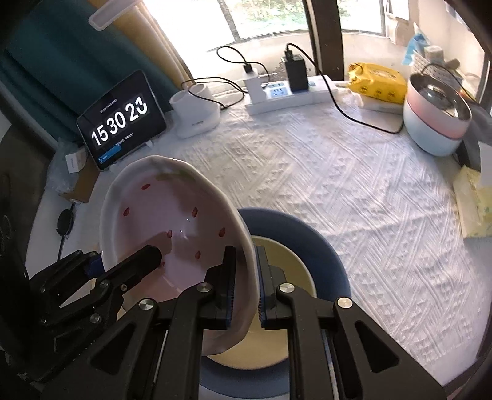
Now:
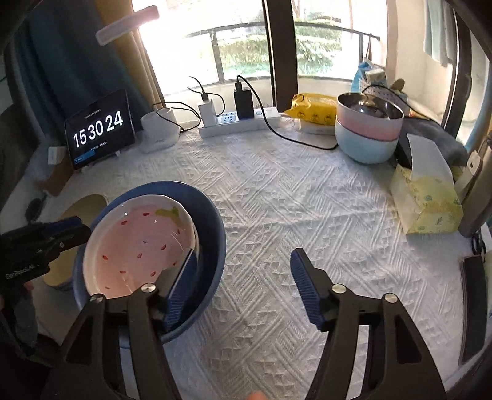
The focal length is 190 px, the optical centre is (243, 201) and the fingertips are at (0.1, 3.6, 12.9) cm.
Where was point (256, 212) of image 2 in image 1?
[341, 215]
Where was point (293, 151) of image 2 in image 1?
[362, 134]
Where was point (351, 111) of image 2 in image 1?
[425, 101]
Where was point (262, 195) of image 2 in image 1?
[343, 194]
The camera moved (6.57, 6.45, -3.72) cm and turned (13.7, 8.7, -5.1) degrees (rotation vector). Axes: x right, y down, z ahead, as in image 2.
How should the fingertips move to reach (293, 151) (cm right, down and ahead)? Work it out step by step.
In image 1: (362, 134)
Lens distortion: too large to triangulate
Depth by eye ≈ 33.2 cm
Right of the camera ≈ 9.2 cm
Down from the camera ≈ -9.1 cm
Offset = (right, down, depth) − fingertips = (9.2, -9.1, 33.2) − (0.1, 3.6, 12.9) = (9.1, -12.7, 20.3) cm
Between the fingers? no
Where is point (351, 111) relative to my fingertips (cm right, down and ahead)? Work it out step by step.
In image 1: (425, 101)
Lens distortion: too large to triangulate
Depth by eye ≈ 21.7 cm
Right of the camera ≈ 15.5 cm
Down from the camera ≈ -12.7 cm
Offset = (right, down, depth) − fingertips = (15.5, -12.7, 21.7) − (0.1, 3.6, 12.9) = (15.4, -16.3, 8.8) cm
Between the fingers? no
